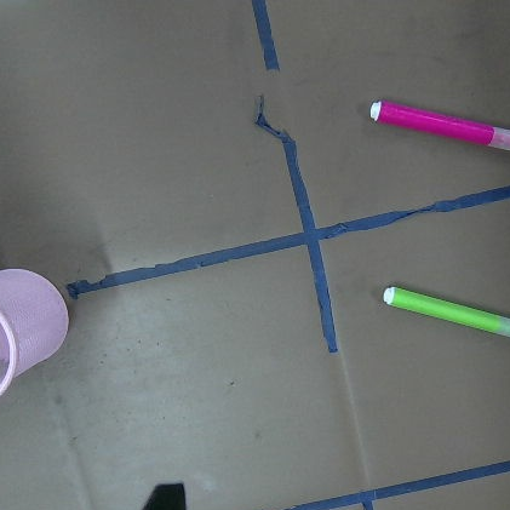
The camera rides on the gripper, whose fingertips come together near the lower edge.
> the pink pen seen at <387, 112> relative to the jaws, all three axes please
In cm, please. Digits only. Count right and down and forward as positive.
[4.5, -17.2, 29.5]
